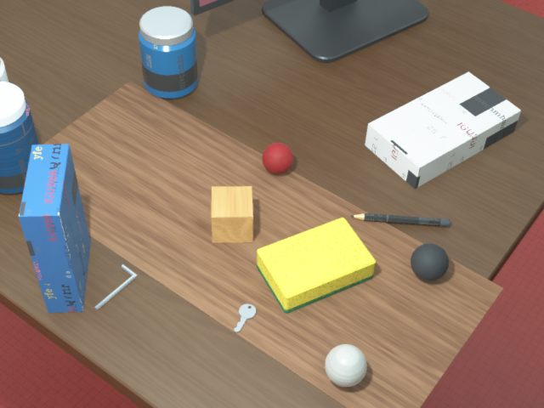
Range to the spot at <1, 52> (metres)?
1.205 meters
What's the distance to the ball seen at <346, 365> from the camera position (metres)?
0.829 meters
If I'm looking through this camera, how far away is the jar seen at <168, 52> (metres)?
1.079 meters
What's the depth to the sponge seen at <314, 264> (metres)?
0.921 meters
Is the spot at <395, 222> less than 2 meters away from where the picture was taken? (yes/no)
yes
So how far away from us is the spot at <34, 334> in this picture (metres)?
1.799 meters
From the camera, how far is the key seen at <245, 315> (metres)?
0.908 meters
